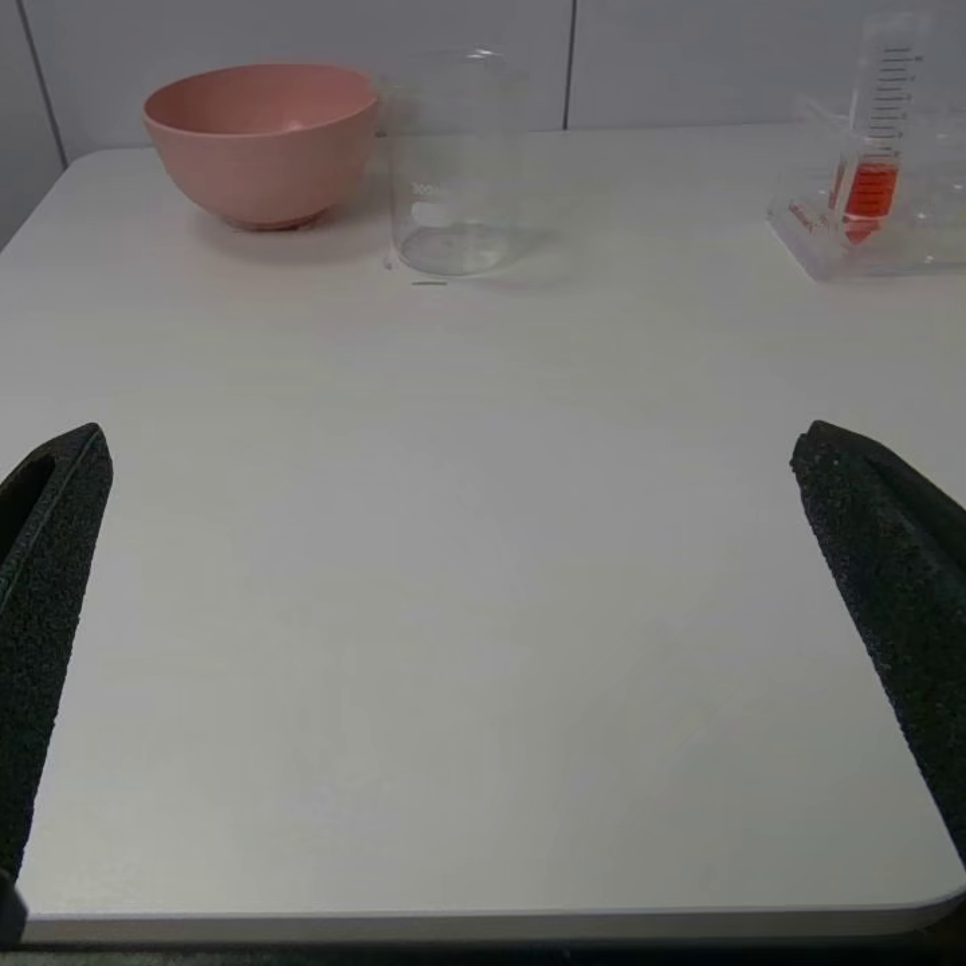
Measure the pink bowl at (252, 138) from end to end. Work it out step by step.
True size ≈ 12.7 cm
Edges: (156, 146), (372, 146)
Size in the image = 372 - 156 = 216 px
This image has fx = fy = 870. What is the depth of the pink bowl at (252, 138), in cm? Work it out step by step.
Distance = focal length * true size / size in the image = 870 * 12.7 / 216 = 51.2 cm
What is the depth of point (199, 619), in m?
0.318
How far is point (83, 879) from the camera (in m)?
0.248
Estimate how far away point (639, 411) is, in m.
0.396
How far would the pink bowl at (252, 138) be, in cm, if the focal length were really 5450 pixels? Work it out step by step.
Distance = focal length * true size / size in the image = 5450 * 12.7 / 216 = 320.4 cm
